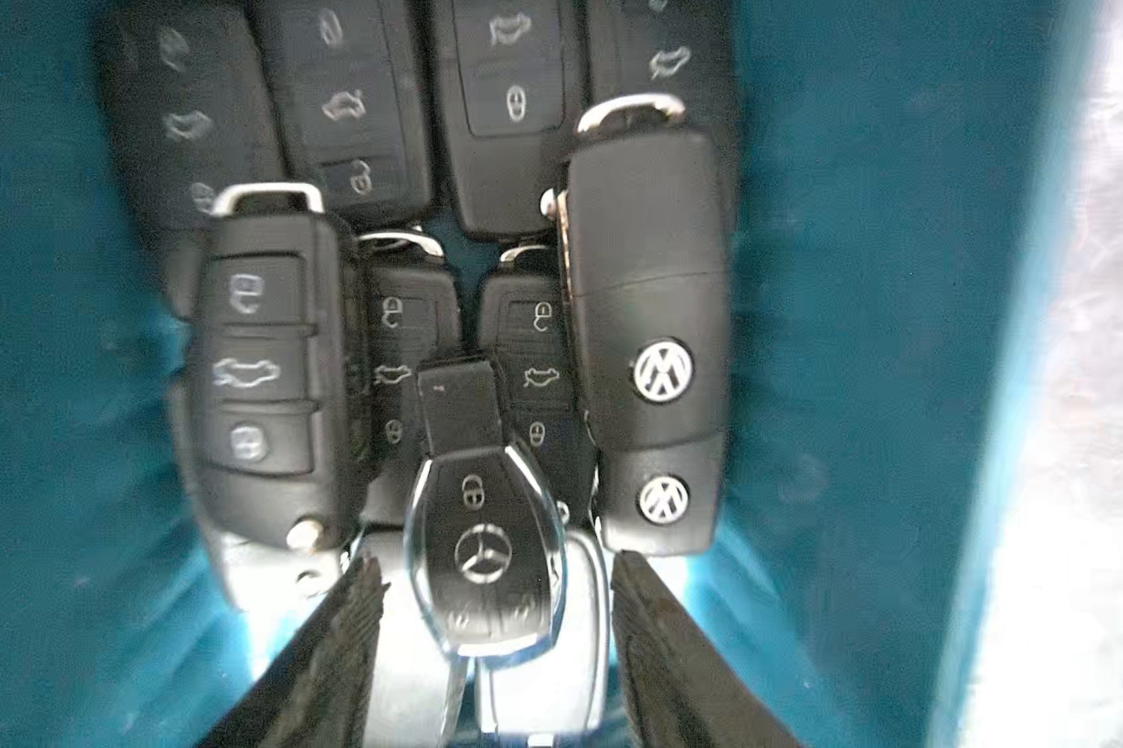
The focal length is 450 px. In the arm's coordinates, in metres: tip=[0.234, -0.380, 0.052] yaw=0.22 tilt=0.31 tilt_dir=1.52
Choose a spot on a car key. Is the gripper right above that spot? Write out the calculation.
Car key: at (485, 558)
Where the gripper would land: (497, 586)
Error right in the image ≈ -0.002 m
Error up in the image ≈ 0.008 m
Image right, in the arm's axes = (cos(yaw), sin(yaw)) = (cos(0.22), sin(0.22)) = (0.976, 0.218)
Image up, in the arm's axes = (-sin(yaw), cos(yaw)) = (-0.218, 0.976)
Move = error right * image right + error up * image up = -0.002 * (0.976, 0.218) + 0.008 * (-0.218, 0.976) = (-0.004, 0.007) m
Goal = tip + move = (0.234, -0.380) + (-0.004, 0.007) = (0.230, -0.373) m
Distance to move = sqrt((-0.004)^2 + 0.007^2) = 0.008 m
Lined up (within 0.02 m)? 0.008 < 0.02, so yes
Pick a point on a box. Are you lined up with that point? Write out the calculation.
Box: at (0, 312)
Where the gripper would land: (497, 586)
Error right in the image ≈ -0.086 m
Error up in the image ≈ 0.057 m
Image right, in the arm's axes = (cos(yaw), sin(yaw)) = (cos(0.22), sin(0.22)) = (0.976, 0.218)
Image up, in the arm's axes = (-sin(yaw), cos(yaw)) = (-0.218, 0.976)
Move = error right * image right + error up * image up = -0.086 * (0.976, 0.218) + 0.057 * (-0.218, 0.976) = (-0.096, 0.037) m
Goal = tip + move = (0.234, -0.380) + (-0.096, 0.037) = (0.138, -0.343) m
Distance to move = sqrt((-0.096)^2 + 0.037^2) = 0.103 m
Lined up (within 0.02 m)? 0.103 >= 0.02, so no
